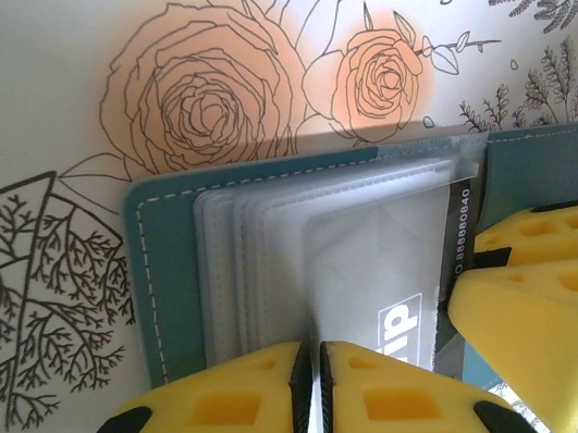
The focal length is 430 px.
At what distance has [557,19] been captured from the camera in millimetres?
125

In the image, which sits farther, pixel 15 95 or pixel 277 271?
pixel 277 271

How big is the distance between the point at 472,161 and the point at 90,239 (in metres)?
0.099

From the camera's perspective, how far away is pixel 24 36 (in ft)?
0.203

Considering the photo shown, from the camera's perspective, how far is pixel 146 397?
68mm

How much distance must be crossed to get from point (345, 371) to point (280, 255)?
0.080 ft

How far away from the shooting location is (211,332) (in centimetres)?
8.6

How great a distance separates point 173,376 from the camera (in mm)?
87

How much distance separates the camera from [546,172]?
0.460 feet

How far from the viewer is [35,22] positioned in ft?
0.203

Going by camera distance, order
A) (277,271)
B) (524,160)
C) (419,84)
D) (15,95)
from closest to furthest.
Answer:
1. (15,95)
2. (277,271)
3. (419,84)
4. (524,160)

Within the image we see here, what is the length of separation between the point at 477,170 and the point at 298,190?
5.6 centimetres

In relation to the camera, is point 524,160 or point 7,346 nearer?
point 7,346

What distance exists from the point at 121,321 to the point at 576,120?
0.534 ft

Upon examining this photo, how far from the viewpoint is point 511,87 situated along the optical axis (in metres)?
0.124

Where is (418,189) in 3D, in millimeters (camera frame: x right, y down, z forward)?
(30, -6, 98)

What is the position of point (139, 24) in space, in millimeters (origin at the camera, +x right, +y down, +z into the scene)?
(-24, -31, 69)

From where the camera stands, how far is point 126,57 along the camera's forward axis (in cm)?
6.9

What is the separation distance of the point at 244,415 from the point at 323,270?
1.26 inches

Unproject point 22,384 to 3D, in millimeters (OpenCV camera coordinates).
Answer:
(-47, 30, 77)

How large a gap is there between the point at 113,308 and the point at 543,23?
0.140m

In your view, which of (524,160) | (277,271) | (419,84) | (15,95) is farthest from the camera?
(524,160)

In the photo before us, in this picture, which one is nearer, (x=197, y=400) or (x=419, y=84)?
(x=197, y=400)
